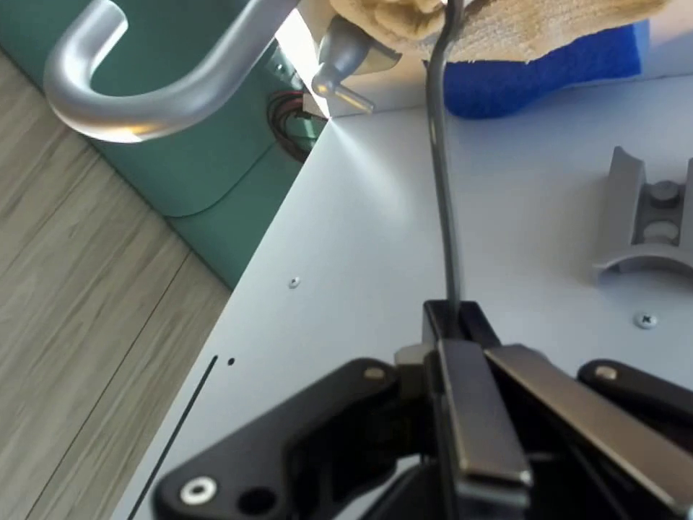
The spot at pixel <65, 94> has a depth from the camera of 9.4 in.
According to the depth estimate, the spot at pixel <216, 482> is 3.1 in from the camera.
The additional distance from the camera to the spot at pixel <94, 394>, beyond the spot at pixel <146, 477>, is 50.9 in.
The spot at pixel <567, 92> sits 12.3 in from the camera.
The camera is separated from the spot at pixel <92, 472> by 63.5 in.
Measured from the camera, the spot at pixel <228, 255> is 70.0 in away.
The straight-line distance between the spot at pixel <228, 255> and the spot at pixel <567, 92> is 61.3 in.
